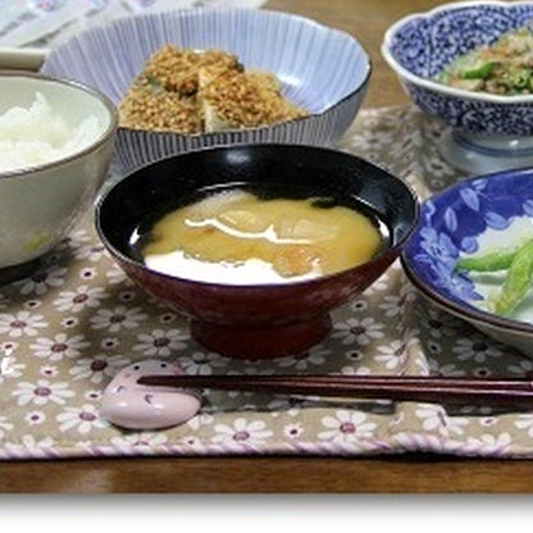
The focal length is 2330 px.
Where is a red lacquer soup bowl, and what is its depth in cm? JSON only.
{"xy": [255, 303], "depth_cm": 84.4}
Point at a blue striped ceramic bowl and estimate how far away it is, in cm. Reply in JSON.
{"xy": [255, 42], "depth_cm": 110.9}
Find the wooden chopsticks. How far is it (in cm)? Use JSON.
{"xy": [481, 390], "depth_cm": 84.2}
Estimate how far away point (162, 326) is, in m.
0.902
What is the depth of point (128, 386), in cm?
84.6
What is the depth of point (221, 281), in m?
0.858
